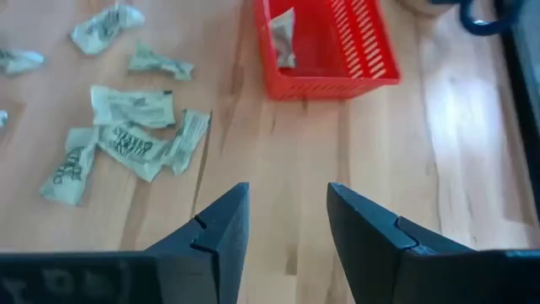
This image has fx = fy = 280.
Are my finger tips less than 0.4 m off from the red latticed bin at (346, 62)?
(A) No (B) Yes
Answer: B
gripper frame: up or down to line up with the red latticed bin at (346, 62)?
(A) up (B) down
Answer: A
